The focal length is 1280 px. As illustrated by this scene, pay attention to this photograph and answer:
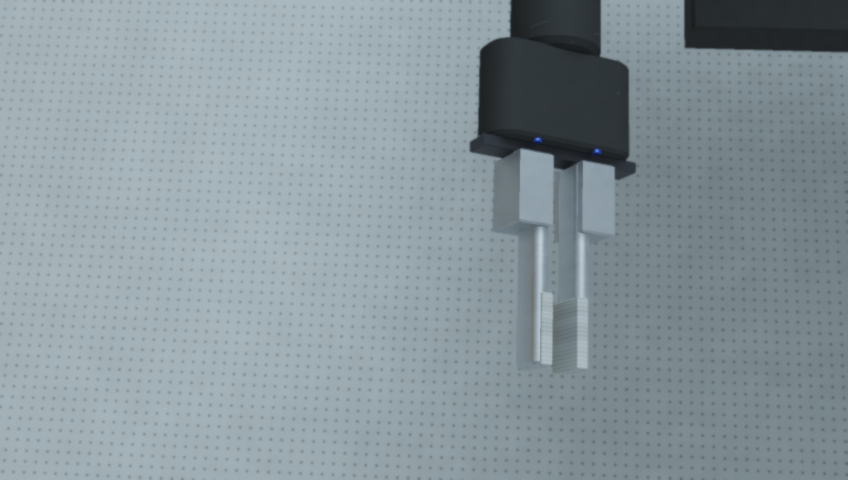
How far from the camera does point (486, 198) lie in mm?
1359

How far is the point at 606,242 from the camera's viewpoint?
4.402ft

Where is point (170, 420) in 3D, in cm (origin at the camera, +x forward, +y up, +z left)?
(131.1, -18.6, 26.1)

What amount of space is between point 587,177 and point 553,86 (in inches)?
1.87

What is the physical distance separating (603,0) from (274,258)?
461mm

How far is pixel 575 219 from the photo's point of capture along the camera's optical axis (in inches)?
24.48

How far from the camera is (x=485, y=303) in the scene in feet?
4.36

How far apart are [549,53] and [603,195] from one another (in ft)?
0.24

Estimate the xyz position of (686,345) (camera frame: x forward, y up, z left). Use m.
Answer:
(1.310, -0.108, -0.270)

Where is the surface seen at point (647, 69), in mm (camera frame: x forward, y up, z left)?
(1390, 186, -244)

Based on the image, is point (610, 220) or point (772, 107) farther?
point (772, 107)

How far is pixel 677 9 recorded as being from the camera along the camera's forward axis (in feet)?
4.62

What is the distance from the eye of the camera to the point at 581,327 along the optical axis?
1.987 feet

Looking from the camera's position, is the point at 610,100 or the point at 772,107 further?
the point at 772,107

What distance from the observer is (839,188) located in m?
1.35

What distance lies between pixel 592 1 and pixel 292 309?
29.88 inches

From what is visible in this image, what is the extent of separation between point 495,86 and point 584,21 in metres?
0.06

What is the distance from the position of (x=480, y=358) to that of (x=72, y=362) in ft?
1.40

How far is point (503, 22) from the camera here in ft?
4.63

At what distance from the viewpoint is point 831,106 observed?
1371 mm
